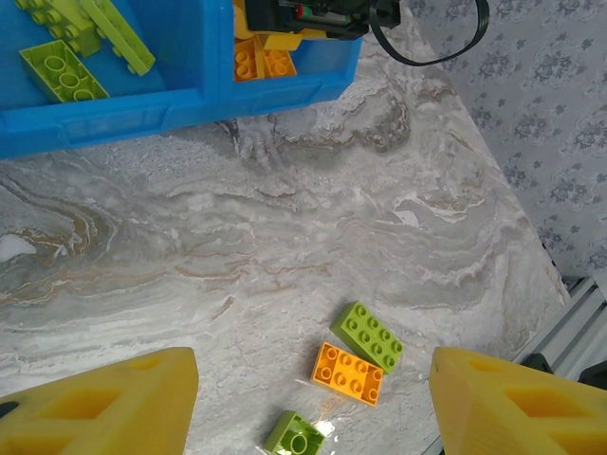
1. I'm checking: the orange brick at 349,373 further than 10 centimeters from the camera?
Yes.
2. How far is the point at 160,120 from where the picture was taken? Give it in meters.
0.284 meters.
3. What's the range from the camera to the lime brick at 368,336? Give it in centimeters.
32.6 centimeters.
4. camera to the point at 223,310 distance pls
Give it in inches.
11.7 inches.
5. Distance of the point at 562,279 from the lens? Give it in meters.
0.593 meters.
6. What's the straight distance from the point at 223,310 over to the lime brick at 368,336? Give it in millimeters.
127 millimeters.
